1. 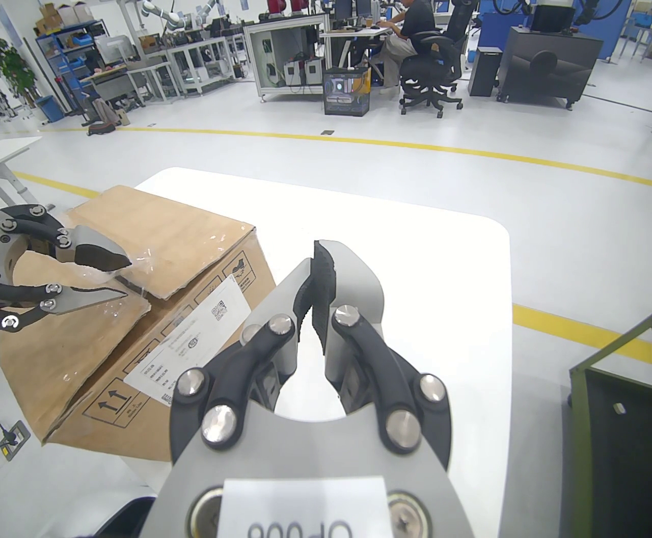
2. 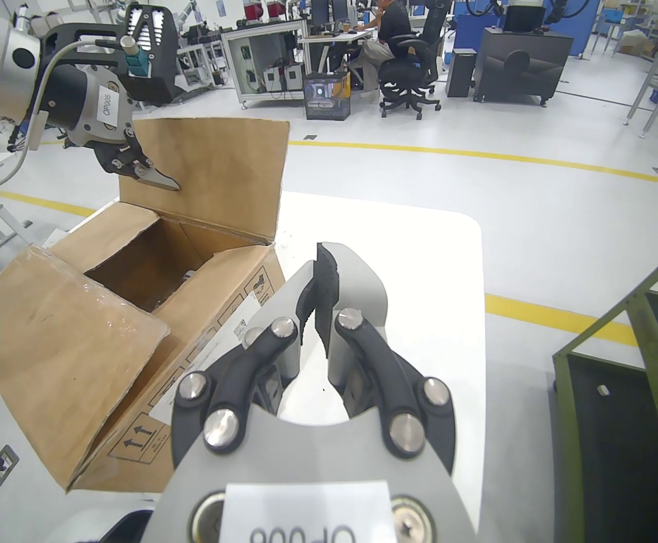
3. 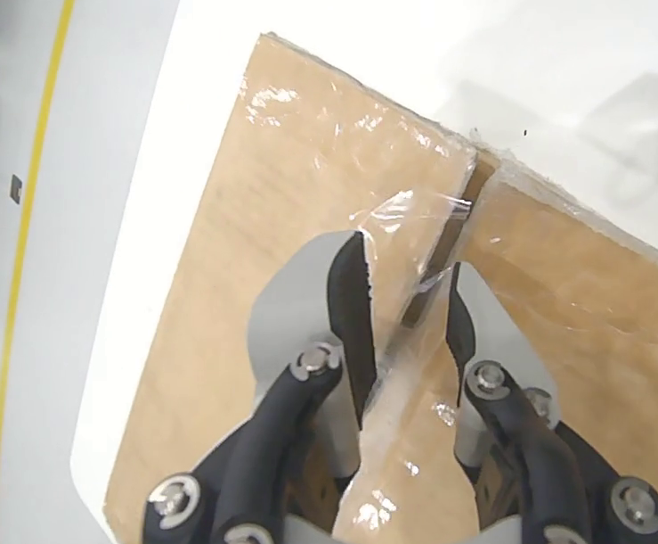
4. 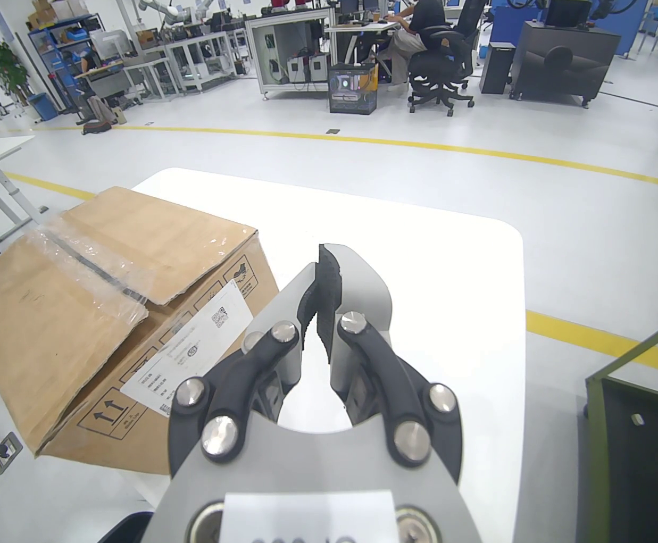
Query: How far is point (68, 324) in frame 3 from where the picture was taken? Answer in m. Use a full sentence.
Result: The z-distance from the camera to point (68, 324) in frame 3 is 1.92 m.
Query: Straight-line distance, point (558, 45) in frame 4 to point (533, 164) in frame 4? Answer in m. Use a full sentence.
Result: A straight line from point (558, 45) in frame 4 to point (533, 164) in frame 4 would be 1.62 m long.
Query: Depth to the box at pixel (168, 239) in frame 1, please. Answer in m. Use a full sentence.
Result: The box at pixel (168, 239) in frame 1 appears at a camera distance of 0.27 m.
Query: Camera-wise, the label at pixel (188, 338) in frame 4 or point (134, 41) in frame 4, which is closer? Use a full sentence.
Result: The nearer to the camera, of the label at pixel (188, 338) in frame 4 and point (134, 41) in frame 4, is the label at pixel (188, 338) in frame 4.
